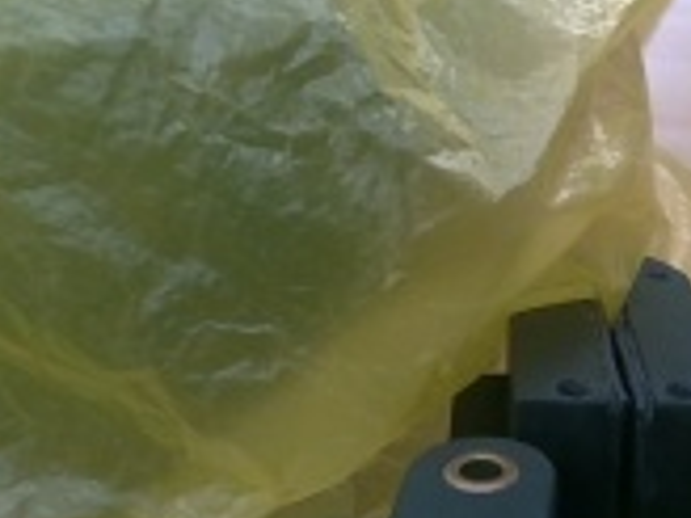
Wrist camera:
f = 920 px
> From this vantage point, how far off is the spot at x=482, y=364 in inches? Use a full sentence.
From where the picture was taken, the spot at x=482, y=364 is about 3.9 inches away.
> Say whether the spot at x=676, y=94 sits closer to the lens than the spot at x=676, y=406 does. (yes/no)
No.
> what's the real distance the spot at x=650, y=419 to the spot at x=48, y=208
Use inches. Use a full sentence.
The direct distance between the spot at x=650, y=419 and the spot at x=48, y=208 works out to 2.5 inches.
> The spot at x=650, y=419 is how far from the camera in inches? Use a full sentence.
As far as I can tell, the spot at x=650, y=419 is 3.0 inches from the camera.
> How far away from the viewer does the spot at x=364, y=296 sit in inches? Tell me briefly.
The camera depth at the spot at x=364, y=296 is 3.7 inches.
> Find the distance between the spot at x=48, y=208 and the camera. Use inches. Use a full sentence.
The z-distance from the camera to the spot at x=48, y=208 is 4.0 inches.
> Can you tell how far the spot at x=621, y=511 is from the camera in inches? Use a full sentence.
Seen from the camera, the spot at x=621, y=511 lies at a depth of 3.2 inches.
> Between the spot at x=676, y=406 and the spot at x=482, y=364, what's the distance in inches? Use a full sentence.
The distance of the spot at x=676, y=406 from the spot at x=482, y=364 is about 1.1 inches.
